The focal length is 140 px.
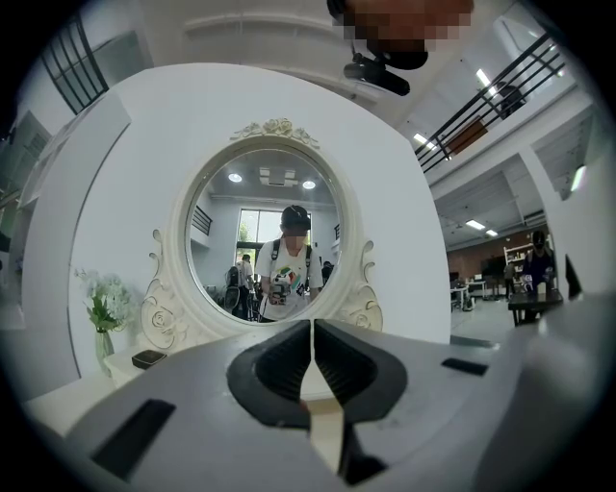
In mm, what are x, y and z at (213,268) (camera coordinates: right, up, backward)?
(-249, -56, -337)

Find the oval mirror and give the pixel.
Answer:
[265,235]

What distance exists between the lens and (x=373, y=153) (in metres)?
0.58

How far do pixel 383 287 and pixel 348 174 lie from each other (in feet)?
1.31

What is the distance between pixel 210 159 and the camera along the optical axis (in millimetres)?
359

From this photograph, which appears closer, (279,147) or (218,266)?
(218,266)

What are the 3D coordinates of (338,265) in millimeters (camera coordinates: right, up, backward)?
(81, -51, -393)

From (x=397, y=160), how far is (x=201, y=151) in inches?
35.15

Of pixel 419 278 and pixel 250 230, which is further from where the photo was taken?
pixel 419 278

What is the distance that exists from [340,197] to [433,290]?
57.1cm

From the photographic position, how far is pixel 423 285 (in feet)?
1.60

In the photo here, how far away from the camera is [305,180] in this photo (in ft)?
1.53

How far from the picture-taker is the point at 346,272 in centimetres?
37.6

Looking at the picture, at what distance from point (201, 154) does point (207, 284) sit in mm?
410

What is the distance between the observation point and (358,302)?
368 millimetres

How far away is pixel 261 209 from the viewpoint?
41.9cm

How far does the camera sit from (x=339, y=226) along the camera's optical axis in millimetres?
436
